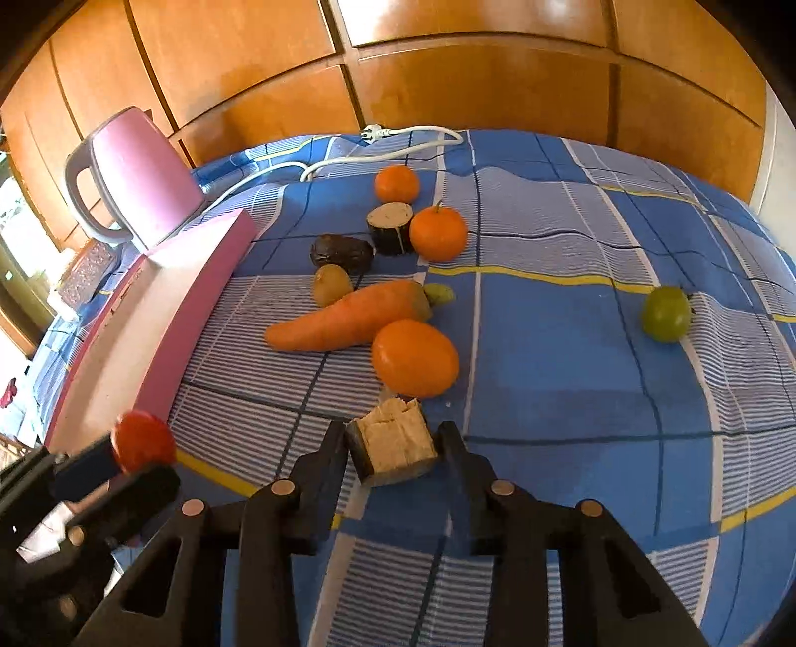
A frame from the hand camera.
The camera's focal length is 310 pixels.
Input: What gripper opening do I need for the carrot at 348,316 in inches? Answer in JSON.
Output: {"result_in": 1.0}
Input: what is distance of the carrot at 348,316 to the camera
(in inches) Answer in JSON.
Output: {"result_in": 5.9}
Input: Need depth of the kiwi at 332,285 from the camera. (in inches) Answer in JSON.
Output: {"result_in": 6.8}
Input: Depth estimate for the dark avocado at 342,252, please. (in inches) Answer in JSON.
Output: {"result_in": 7.2}
